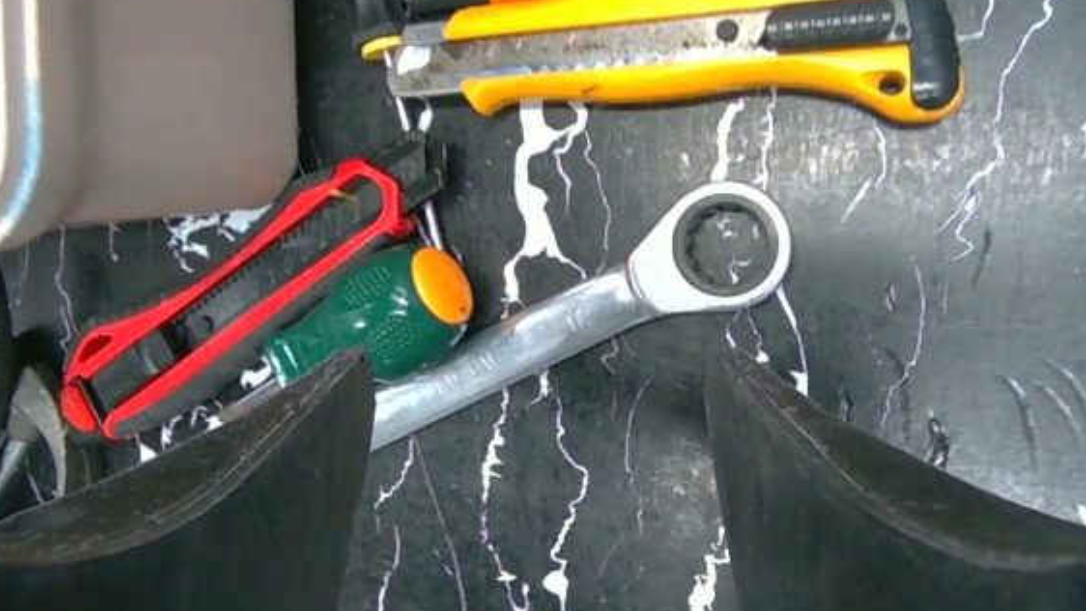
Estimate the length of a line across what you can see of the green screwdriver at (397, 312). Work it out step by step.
Real span ≈ 6.1 cm
Edges: (275, 373), (466, 278)
Span in pixels = √((466 − 275)² + (373 − 278)²) = 213 px
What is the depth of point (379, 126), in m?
0.249
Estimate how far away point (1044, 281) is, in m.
0.195
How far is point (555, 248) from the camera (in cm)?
23.3
